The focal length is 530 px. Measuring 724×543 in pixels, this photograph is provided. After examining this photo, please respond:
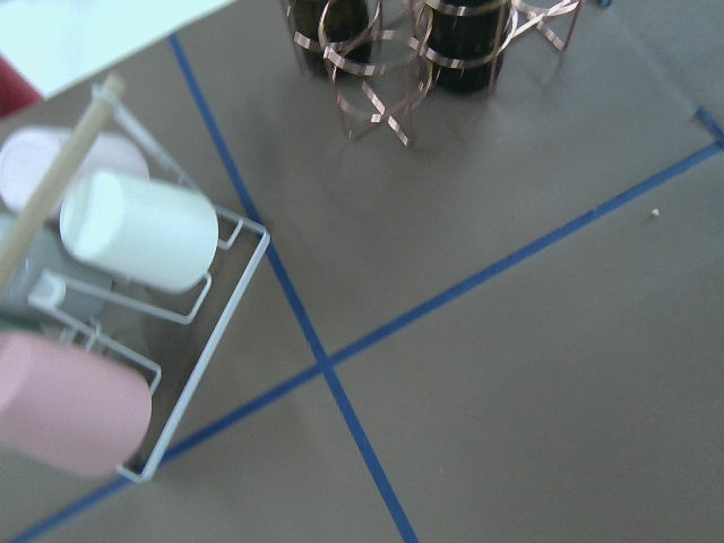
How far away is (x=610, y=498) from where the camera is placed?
0.388 m

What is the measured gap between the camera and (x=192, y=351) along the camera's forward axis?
17.92 inches

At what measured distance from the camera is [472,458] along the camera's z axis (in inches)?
16.04

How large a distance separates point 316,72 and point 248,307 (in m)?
0.247

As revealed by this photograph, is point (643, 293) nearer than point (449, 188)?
Yes

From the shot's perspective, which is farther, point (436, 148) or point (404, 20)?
point (404, 20)

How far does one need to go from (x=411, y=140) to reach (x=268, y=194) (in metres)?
0.144

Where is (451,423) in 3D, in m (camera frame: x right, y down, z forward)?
(0.071, 0.118, 0.417)

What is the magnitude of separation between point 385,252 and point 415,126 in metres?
0.131

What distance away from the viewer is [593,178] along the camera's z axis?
0.468 metres

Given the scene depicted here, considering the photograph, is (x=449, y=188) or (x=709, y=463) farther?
(x=449, y=188)

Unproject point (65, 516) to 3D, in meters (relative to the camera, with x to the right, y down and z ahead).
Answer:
(-0.243, 0.198, 0.428)

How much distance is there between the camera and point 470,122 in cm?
49.8

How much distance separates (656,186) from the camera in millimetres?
460

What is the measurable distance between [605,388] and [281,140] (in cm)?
36.3

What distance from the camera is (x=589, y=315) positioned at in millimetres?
431

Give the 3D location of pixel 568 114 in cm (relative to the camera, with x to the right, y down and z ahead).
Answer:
(19.2, -14.9, 49.0)

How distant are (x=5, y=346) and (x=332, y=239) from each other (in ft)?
0.850

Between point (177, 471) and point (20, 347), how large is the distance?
0.169 meters

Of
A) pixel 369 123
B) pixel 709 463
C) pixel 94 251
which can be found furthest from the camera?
pixel 369 123

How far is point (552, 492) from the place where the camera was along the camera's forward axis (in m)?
0.394

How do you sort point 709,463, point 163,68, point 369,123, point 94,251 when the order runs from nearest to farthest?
point 94,251
point 709,463
point 369,123
point 163,68

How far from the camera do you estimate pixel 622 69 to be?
49.9 centimetres
